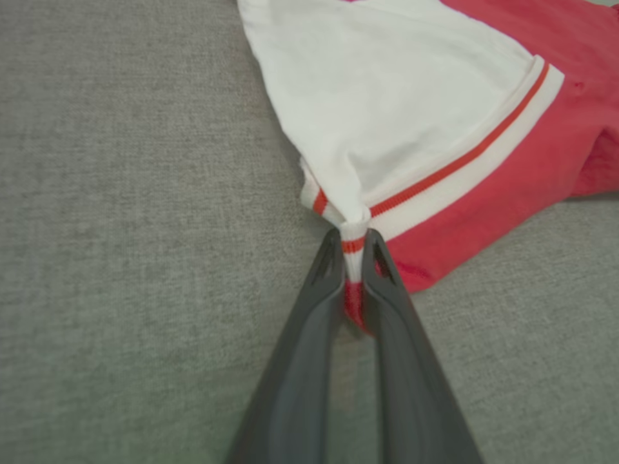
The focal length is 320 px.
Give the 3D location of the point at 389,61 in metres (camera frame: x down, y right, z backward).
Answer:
(-0.075, 0.035, -0.133)

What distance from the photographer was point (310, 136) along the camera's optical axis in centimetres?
11.3

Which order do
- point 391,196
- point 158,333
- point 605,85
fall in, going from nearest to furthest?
point 158,333
point 391,196
point 605,85

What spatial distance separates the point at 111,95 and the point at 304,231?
8.6 cm

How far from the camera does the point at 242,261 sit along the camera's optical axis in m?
0.10

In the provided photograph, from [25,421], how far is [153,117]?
9.4cm

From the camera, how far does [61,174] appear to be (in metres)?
0.10

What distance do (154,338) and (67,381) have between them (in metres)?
0.02

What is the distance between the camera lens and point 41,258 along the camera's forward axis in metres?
0.09

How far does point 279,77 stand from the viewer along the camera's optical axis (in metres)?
0.13

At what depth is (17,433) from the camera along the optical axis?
75 millimetres

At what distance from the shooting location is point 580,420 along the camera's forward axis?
0.315ft

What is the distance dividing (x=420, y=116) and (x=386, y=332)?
0.09 m

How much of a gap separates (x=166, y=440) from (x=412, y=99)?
138 millimetres

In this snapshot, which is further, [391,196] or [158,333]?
[391,196]

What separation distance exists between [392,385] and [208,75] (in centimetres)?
12.9

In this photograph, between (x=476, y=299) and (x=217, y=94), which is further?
(x=217, y=94)

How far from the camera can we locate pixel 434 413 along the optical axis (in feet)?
0.18

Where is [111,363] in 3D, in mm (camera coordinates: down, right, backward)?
(33, -49, -83)

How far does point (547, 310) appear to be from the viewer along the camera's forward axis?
0.353 ft

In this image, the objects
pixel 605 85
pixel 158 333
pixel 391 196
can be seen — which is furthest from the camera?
pixel 605 85

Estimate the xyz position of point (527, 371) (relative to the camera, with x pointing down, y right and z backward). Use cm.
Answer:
(4.7, 7.3, -9.8)
